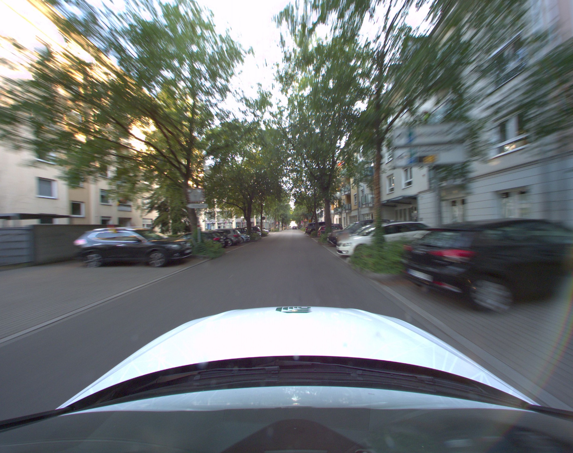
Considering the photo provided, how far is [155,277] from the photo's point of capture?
725 centimetres

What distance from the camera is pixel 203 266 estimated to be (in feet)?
30.2

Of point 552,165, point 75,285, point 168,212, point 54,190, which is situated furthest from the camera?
point 168,212

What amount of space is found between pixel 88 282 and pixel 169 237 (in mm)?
4279

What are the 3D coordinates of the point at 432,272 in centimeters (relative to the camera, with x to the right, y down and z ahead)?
(265, 87, 401)

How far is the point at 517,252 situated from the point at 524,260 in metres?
0.16

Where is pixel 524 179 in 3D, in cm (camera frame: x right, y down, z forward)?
(888, -173, 815)

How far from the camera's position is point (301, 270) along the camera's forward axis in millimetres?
7417

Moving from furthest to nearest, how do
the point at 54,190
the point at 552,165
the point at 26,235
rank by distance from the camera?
the point at 54,190, the point at 26,235, the point at 552,165

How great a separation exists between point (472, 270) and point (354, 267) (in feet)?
12.7

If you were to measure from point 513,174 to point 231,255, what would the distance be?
13.4 meters

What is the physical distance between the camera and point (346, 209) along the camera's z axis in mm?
33909

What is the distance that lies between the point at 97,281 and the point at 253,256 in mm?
6284

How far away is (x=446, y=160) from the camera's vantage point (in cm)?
569

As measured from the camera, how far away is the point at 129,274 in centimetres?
772

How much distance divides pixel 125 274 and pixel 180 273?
1924mm

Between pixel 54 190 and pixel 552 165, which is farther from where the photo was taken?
pixel 54 190

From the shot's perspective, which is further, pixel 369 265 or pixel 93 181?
pixel 93 181

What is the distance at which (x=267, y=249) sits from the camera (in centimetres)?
1458

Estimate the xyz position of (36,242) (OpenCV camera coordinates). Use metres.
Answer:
(-11.05, 0.73, 9.33)

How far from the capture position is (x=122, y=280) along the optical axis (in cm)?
682

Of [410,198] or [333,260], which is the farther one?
[410,198]

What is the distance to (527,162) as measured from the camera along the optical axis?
7906 millimetres
